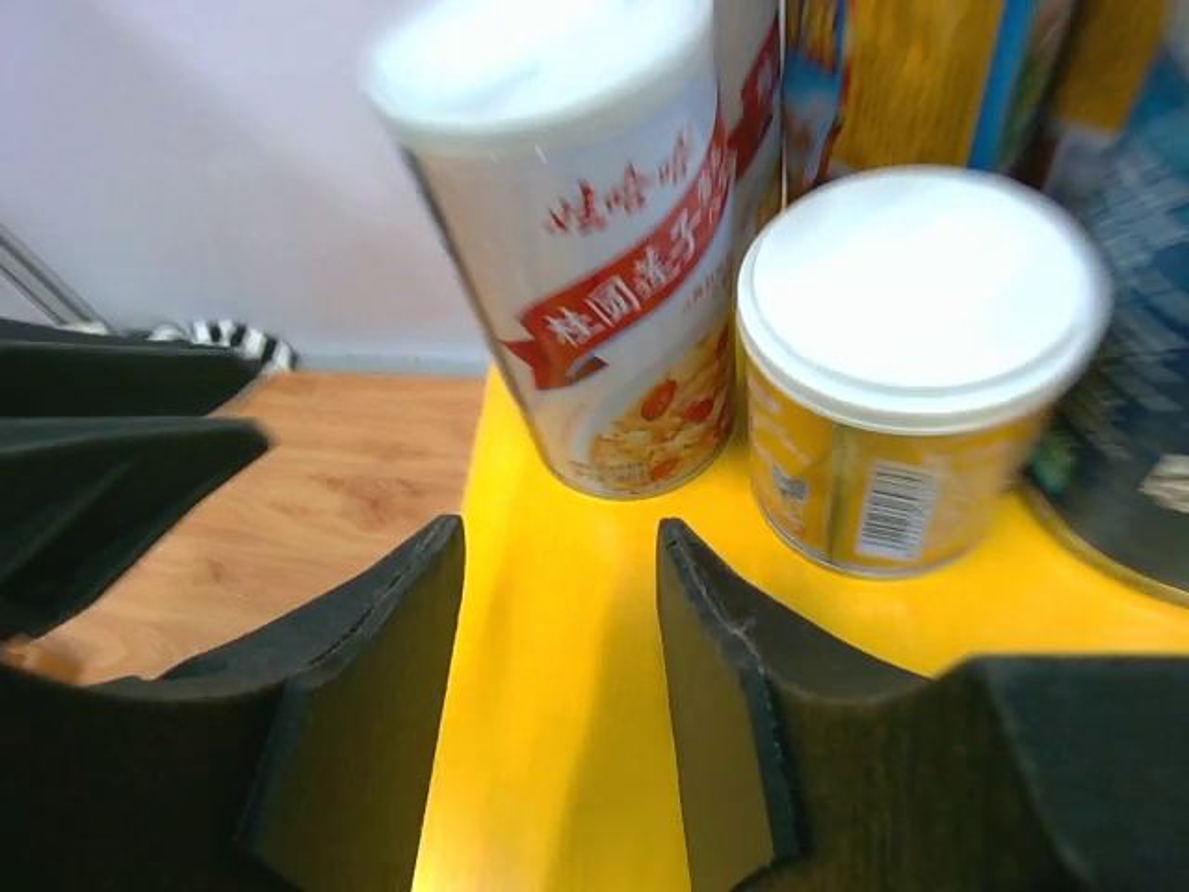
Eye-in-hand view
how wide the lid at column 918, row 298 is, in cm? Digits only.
6.7

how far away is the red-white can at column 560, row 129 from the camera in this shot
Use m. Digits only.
0.117

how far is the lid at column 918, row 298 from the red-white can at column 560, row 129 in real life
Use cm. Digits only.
7.2

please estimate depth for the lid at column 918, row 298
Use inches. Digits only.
5.3

